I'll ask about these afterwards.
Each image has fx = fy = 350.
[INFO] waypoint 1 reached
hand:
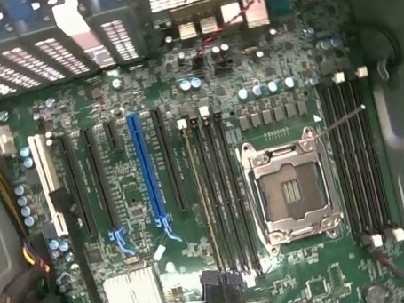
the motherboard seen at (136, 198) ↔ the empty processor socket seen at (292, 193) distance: 5 inches
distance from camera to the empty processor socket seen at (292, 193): 12 inches
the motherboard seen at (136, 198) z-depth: 12 inches
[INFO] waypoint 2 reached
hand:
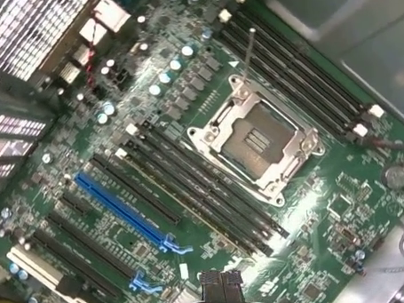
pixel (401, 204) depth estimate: 12 inches
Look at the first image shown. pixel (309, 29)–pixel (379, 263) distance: 9 inches
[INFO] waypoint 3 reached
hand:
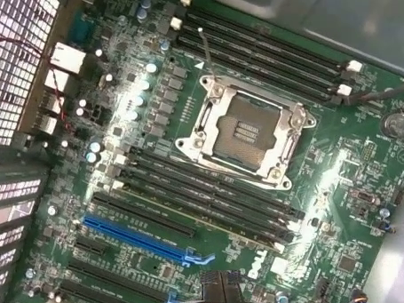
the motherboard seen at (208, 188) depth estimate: 11 inches
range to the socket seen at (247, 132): 12 inches
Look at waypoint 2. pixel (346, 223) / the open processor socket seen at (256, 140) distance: 4 inches
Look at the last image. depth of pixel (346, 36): 11 inches
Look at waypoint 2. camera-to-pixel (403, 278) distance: 12 inches
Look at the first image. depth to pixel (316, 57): 12 inches
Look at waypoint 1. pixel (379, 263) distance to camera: 12 inches
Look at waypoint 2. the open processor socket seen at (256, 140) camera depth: 12 inches
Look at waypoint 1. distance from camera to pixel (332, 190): 12 inches
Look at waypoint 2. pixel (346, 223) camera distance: 12 inches
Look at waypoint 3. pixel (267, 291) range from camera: 12 inches
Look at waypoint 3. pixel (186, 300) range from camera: 12 inches
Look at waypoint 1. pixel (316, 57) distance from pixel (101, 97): 7 inches
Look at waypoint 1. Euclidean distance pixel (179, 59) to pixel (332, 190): 7 inches
